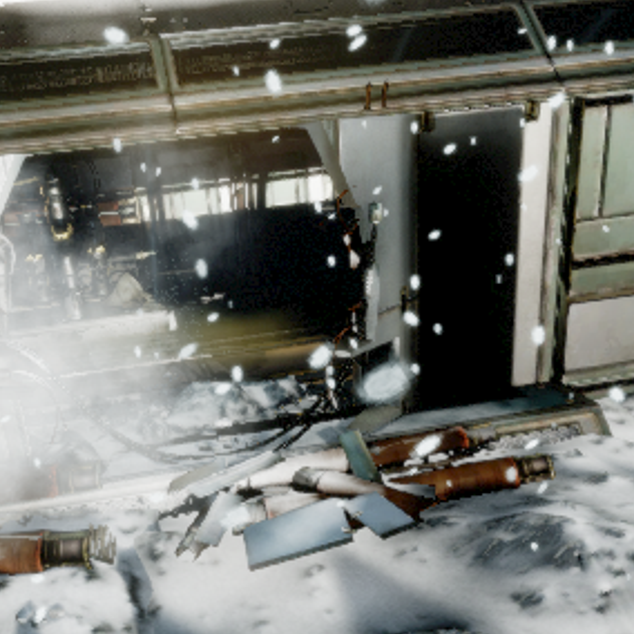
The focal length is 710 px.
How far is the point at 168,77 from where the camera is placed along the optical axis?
22.4 feet

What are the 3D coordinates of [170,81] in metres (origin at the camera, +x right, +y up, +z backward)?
(-1.36, 2.06, -6.81)

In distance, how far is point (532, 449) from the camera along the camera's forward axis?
6713 millimetres

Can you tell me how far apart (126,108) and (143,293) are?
25.0 ft

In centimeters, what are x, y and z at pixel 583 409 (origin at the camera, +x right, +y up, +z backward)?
(249, -93, -707)

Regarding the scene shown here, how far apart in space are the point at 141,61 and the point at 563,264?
6.81 metres

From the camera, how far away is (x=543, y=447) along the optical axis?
22.2ft

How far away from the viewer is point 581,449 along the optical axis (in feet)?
21.7

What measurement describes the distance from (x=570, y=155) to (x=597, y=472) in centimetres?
303

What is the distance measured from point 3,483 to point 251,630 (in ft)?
8.71

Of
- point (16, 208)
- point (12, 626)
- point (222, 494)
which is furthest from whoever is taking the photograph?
point (16, 208)

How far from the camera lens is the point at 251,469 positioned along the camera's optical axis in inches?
233

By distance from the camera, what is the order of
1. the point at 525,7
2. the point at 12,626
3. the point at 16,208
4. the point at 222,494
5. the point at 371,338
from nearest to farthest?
1. the point at 12,626
2. the point at 222,494
3. the point at 371,338
4. the point at 525,7
5. the point at 16,208

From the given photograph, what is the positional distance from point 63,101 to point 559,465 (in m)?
5.32

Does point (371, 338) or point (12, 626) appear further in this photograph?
point (371, 338)

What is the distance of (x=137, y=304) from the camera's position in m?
13.5

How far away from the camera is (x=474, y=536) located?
16.7ft

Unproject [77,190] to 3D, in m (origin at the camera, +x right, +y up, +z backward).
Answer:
(-4.66, 2.35, -13.91)

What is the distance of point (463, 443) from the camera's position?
6.50 m

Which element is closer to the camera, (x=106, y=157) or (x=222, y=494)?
(x=222, y=494)

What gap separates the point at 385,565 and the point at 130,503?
227cm

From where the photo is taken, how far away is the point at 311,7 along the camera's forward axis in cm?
866

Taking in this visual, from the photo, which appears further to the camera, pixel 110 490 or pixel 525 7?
pixel 525 7
